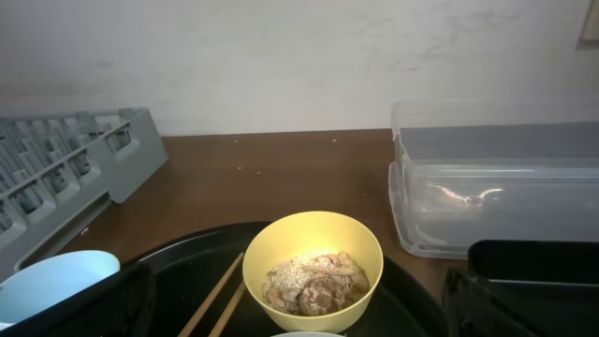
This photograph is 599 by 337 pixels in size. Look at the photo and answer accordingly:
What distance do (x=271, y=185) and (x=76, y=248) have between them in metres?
0.27

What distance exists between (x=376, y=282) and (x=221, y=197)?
288 millimetres

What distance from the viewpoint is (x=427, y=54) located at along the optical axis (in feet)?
1.72

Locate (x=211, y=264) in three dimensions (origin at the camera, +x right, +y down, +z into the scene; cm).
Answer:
(-9.3, 10.6, 33.4)

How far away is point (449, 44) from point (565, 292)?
40.4 cm

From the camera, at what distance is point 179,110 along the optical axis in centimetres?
65.9

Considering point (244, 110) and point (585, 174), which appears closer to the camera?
point (585, 174)

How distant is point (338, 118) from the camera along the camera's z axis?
0.61 m

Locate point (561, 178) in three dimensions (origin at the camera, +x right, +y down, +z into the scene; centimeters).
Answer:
(21.3, 0.8, 24.3)

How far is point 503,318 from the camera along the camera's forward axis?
0.222ft

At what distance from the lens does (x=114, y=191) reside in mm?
456

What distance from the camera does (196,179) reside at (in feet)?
1.68

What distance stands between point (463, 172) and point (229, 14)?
1.578 feet

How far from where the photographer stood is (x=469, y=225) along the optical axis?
293 mm

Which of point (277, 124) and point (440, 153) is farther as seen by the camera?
point (277, 124)

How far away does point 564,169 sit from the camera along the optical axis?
0.24m

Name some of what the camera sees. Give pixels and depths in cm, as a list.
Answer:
- bowl (299, 319): 22.3 cm

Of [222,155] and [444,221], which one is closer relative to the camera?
[444,221]
